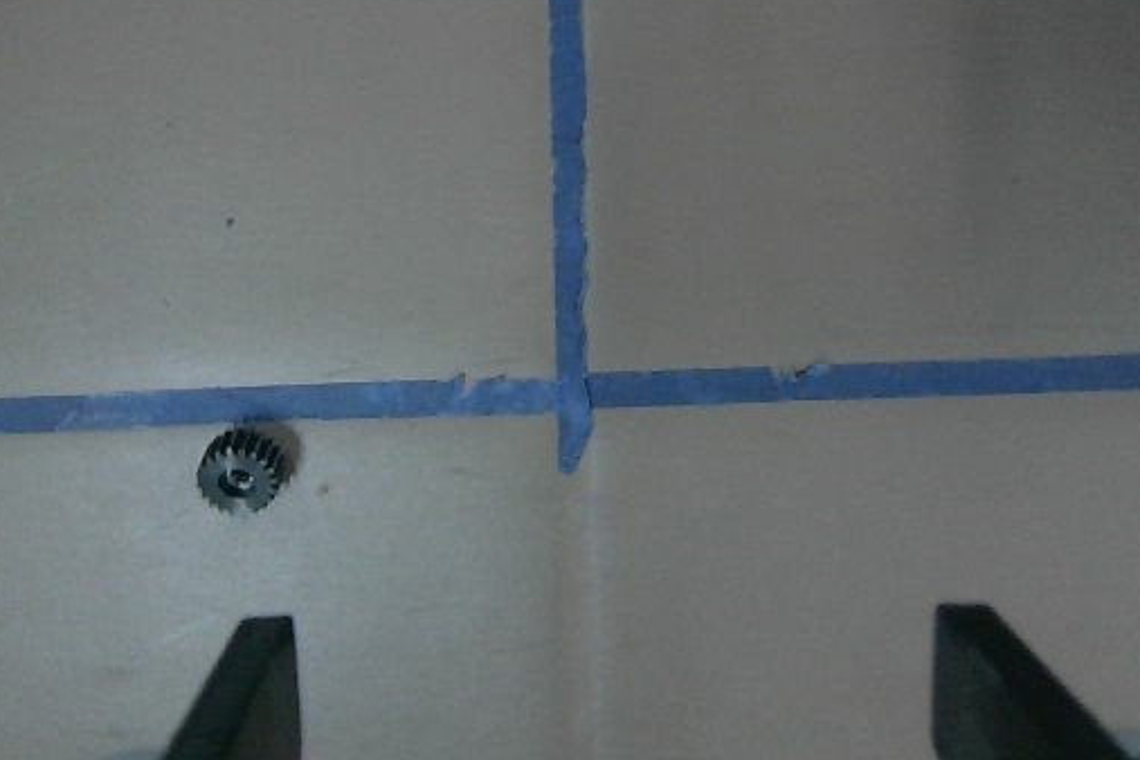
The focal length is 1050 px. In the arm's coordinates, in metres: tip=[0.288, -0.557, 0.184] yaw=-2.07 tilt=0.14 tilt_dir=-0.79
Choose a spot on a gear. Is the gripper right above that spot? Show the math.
Gear: at (243, 471)
Where the gripper would land: (548, 442)
Offset right in the image ≈ -0.099 m
Offset up in the image ≈ -0.006 m
Image right, in the arm's axes = (cos(yaw), sin(yaw)) = (cos(-2.07), sin(-2.07)) = (-0.479, -0.878)
Image up, in the arm's axes = (-sin(yaw), cos(yaw)) = (0.878, -0.479)
Move = offset right × image right + offset up × image up = -0.099 × (-0.479, -0.878) + (-0.006) × (0.878, -0.479) = (0.042, 0.090) m
New position = tip + move = (0.288, -0.557) + (0.042, 0.090) = (0.330, -0.467) m
Distance to move = √(0.042² + 0.090²) = 0.099 m
Lined up (within 0.02 m)? 0.099 ≥ 0.02, so no
